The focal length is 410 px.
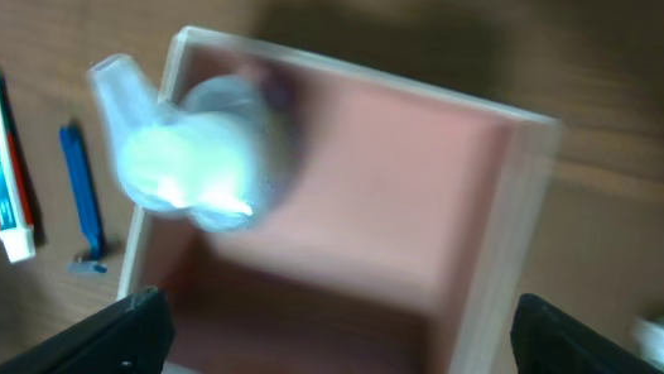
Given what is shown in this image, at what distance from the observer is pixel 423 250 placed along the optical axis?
30.3cm

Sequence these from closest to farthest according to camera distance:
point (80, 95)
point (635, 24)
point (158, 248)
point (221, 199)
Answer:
point (221, 199) < point (158, 248) < point (635, 24) < point (80, 95)

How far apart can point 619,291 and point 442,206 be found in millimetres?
142

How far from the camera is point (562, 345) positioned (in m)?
0.071

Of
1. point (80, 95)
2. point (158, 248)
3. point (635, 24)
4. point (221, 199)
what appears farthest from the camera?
point (80, 95)

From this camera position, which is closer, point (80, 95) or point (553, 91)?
point (553, 91)

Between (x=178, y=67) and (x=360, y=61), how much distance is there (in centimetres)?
13.0

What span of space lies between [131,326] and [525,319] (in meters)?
0.079

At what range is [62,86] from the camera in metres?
0.316

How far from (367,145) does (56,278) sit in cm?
27.1

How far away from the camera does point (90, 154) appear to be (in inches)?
12.57

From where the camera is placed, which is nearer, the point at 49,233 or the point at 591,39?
the point at 591,39

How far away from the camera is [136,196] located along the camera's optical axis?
0.148 meters

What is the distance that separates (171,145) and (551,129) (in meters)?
0.257

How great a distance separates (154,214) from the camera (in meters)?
0.236

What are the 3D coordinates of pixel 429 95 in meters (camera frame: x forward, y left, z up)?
(0.213, -0.051, 0.048)

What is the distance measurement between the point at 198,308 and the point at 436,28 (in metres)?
0.271

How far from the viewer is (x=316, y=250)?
0.310 meters

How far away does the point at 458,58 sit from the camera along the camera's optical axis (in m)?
0.289

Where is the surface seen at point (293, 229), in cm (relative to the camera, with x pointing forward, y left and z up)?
(31.0, 2.9, -3.2)

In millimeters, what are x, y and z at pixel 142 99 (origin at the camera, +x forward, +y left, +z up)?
(146, 68, 32)

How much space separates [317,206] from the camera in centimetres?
30.7

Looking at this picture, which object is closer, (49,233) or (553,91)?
(553,91)
